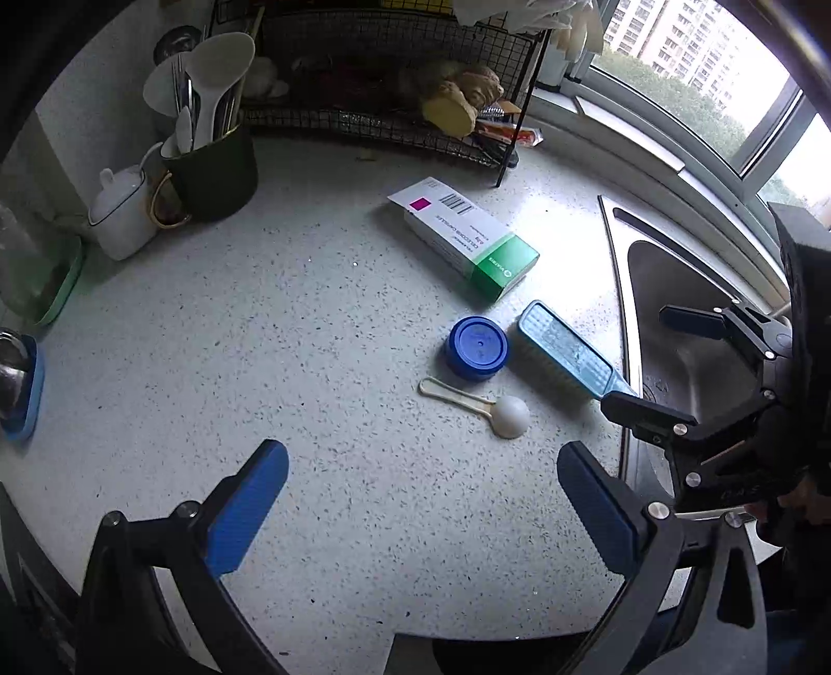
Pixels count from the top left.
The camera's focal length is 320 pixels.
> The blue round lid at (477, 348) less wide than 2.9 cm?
no
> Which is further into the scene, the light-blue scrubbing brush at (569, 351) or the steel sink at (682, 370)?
the steel sink
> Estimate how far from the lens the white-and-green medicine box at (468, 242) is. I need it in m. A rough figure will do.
0.24 m
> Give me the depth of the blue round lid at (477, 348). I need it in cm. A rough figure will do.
22 cm
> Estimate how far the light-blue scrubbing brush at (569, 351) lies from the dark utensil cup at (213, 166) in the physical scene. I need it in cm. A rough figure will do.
33 cm
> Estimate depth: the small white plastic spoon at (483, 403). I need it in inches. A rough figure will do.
9 in
